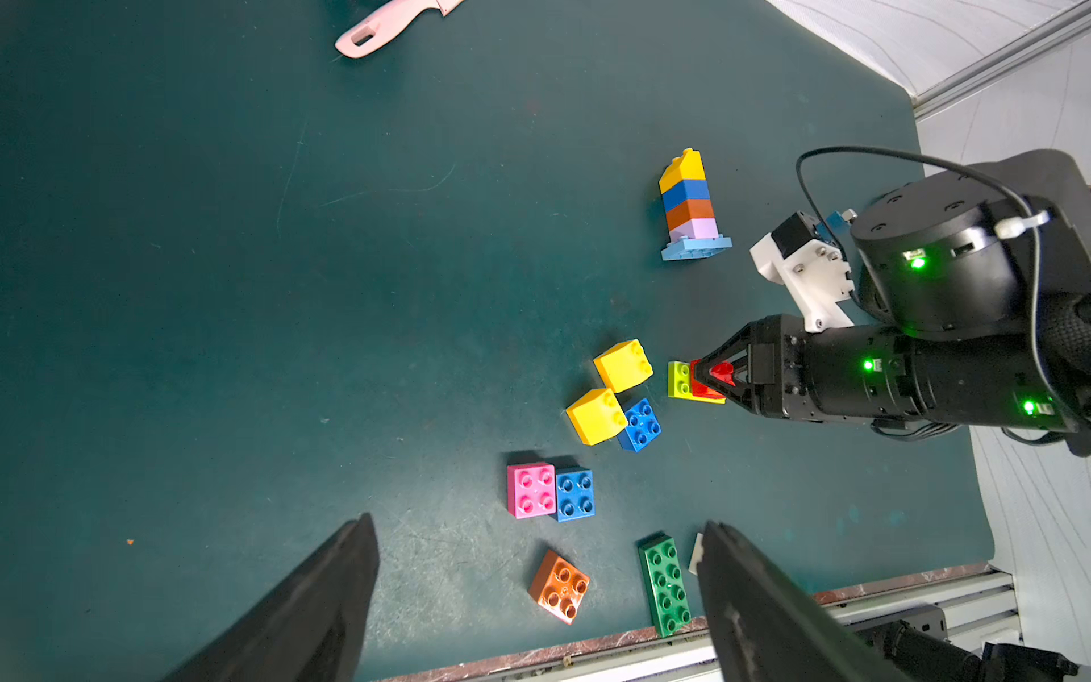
From the look of it, the pink brick at (532, 486) is 11 in from the camera.
Straight-line distance, the blue brick at (642, 432) to the green brick at (665, 586): 5 in.
The estimated depth of the green brick at (665, 586) from the camera is 12 in.
